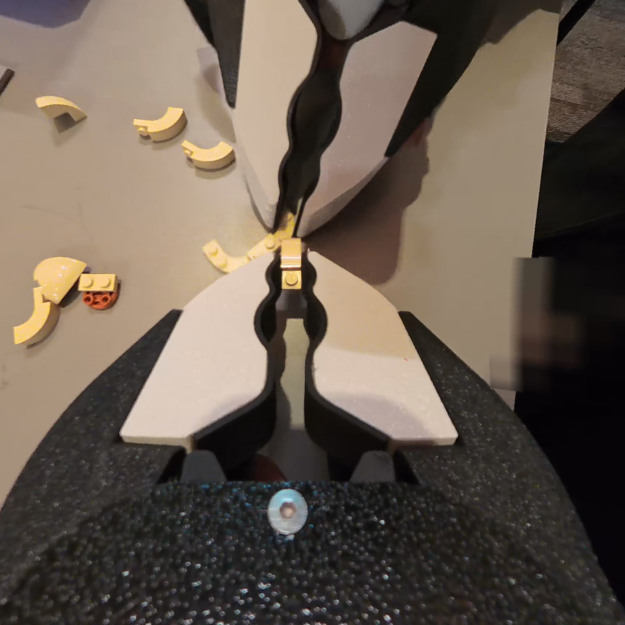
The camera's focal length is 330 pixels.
[request] For this photo, is the tan curved-top brick at (x=291, y=265) or the small tan plate at (x=97, y=281) closer to the camera? Tell me briefly.
[reply] The tan curved-top brick is closer.
[request] From the camera, how far is pixel (x=8, y=41) (centimetres)? Tell me briefly.
[reply] Estimated at 16.9 centimetres.
[request] Not the pixel distance, the real one: how far is pixel (x=23, y=341) from pixel (x=108, y=296) (centimetres)? Tell me briefly.
[reply] About 3.9 centimetres.
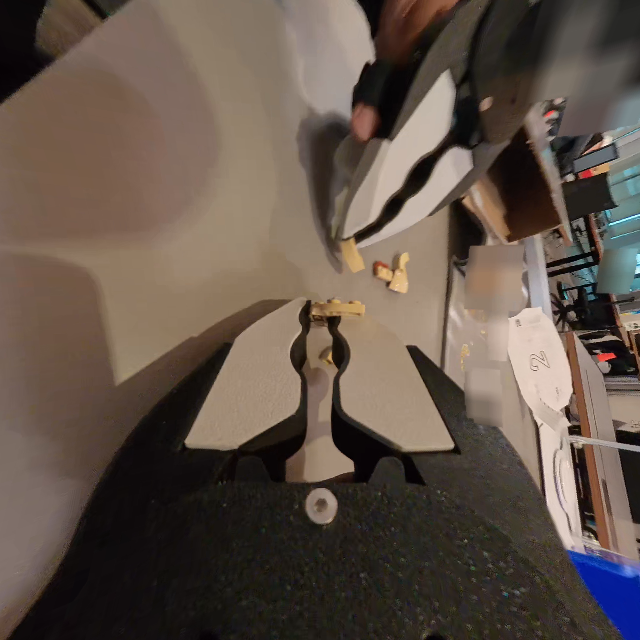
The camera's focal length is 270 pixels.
[request] For this photo, is pixel (x=406, y=172) or the flat tan studded brick assembly at (x=341, y=307) closer to the camera? Tell me briefly.
[reply] The flat tan studded brick assembly at (x=341, y=307) is closer.
[request] From the camera, how far is pixel (x=84, y=576) (centimetres)? Tell me briefly.
[reply] Estimated at 4.4 centimetres.
[request] Not the pixel distance, the real one: how far is the flat tan studded brick assembly at (x=341, y=307) from pixel (x=192, y=417) (centimetres)? Tell me briefly.
[reply] About 6.8 centimetres.
